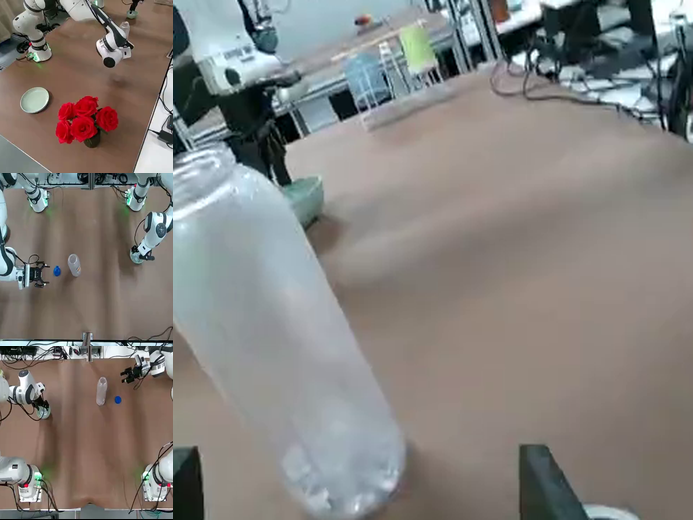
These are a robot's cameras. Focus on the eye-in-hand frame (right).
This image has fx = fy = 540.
Gripper needs to go left or right to reach the bottle located at 275,326?
(A) right (B) left
=> B
Looking down the gripper's axis, how far ahead of the tips is the bottle located at 275,326?
(A) 25.8 cm (B) 51.3 cm (C) 101.7 cm (D) 13.0 cm
=> D
In the gripper's own coordinates, how far up or down is the bottle located at 275,326 from its approach axis?
=> Up: 0.4 cm.
